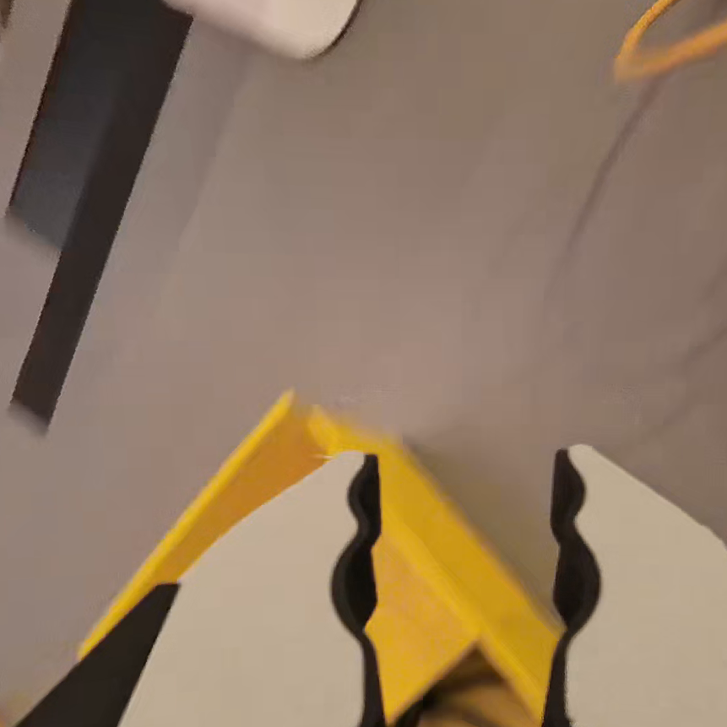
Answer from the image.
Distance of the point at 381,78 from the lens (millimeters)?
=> I'd estimate 455 mm.
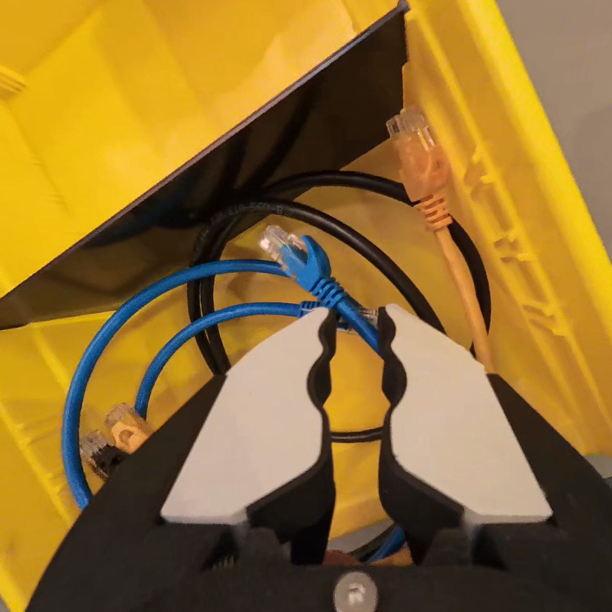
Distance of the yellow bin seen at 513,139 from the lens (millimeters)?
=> I'd estimate 78 mm.
